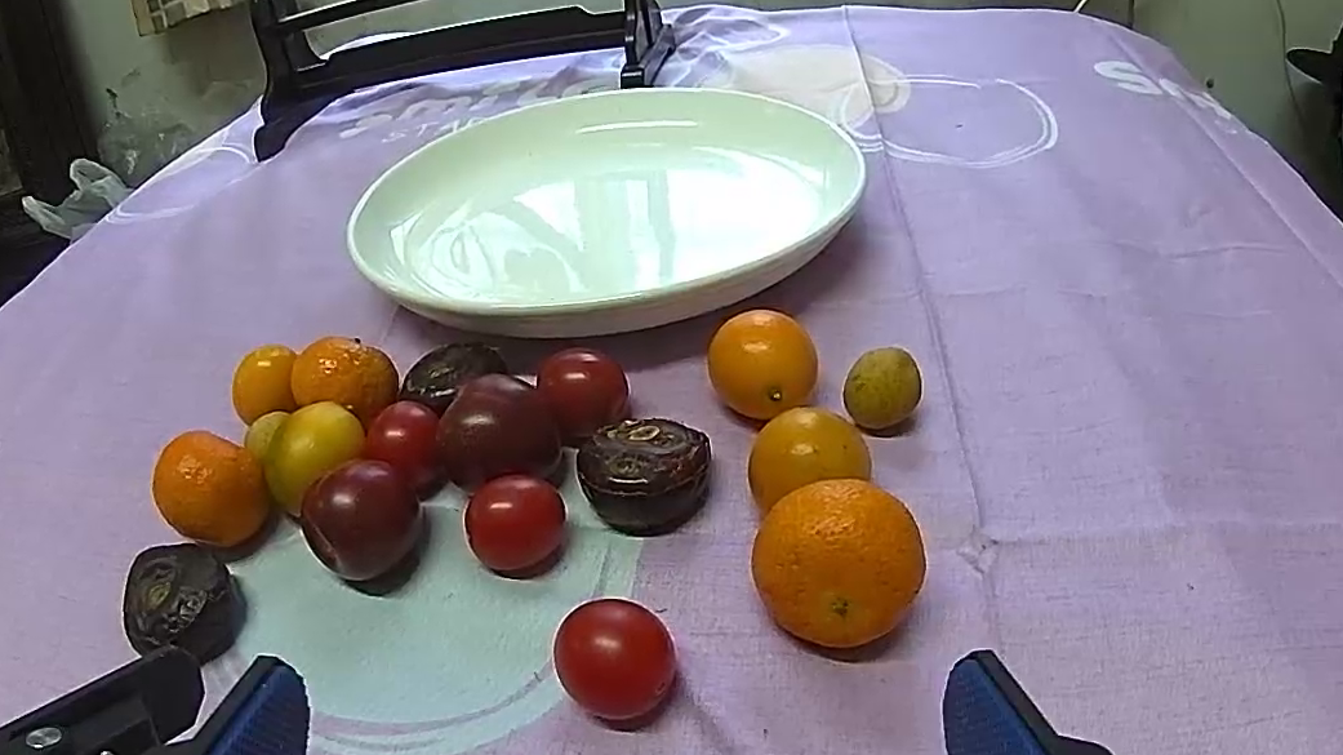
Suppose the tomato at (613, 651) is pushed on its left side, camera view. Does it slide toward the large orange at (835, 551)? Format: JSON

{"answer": "yes"}

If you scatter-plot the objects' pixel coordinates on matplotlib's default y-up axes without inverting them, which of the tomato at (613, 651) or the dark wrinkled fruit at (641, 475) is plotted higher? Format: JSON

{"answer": "the tomato"}

